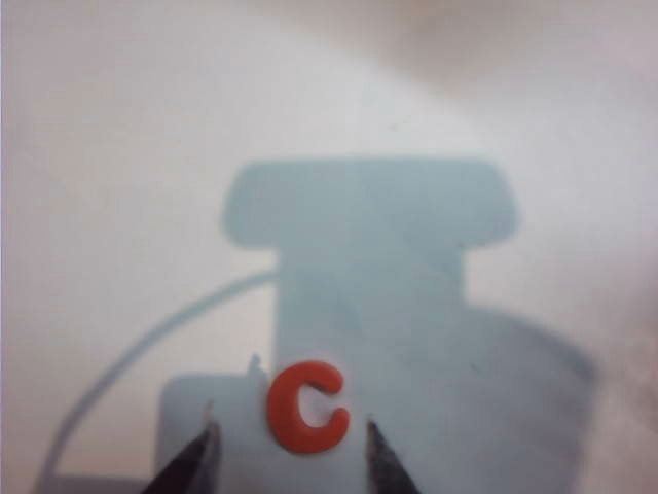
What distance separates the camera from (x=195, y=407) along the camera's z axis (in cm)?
13.4

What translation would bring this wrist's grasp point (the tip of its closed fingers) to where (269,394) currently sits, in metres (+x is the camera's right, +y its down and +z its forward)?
(-0.009, 0.005, 0.036)

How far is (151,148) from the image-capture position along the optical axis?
0.468 ft

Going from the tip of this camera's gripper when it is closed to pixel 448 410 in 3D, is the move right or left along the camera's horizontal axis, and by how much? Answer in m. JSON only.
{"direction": "right", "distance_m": 0.040}

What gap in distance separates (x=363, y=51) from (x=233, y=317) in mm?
87

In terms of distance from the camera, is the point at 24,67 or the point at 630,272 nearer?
the point at 630,272

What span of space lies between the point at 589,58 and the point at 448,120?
0.043 meters

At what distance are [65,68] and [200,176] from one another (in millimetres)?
57

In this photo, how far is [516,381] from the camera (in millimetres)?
127

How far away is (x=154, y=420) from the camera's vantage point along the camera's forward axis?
135 mm

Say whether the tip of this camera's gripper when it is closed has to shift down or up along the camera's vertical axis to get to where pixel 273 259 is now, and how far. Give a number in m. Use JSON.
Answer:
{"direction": "up", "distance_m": 0.033}

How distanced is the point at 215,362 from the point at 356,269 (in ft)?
0.160

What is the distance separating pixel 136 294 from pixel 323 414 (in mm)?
65

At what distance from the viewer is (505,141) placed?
0.133 m

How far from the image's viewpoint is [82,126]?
0.145 m

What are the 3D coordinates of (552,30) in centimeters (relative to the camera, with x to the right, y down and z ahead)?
(6.3, -6.2, 13.5)

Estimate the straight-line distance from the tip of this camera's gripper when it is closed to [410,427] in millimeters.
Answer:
46

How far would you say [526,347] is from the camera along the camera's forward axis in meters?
0.128

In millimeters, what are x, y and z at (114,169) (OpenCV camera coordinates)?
(-67, -23, 143)

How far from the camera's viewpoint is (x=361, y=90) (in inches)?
5.46

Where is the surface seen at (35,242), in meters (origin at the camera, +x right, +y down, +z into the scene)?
(-0.091, -0.001, 0.143)

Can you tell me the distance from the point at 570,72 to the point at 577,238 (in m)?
0.047

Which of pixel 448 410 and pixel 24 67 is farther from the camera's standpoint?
pixel 24 67

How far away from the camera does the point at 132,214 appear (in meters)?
0.141
